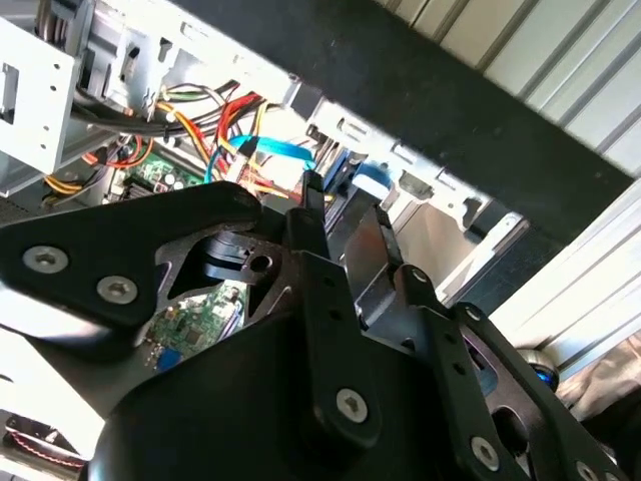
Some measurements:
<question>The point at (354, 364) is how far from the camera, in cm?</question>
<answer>7.2</answer>
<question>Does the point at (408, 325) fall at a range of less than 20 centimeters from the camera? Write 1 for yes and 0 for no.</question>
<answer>1</answer>
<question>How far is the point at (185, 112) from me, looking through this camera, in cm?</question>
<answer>32.3</answer>
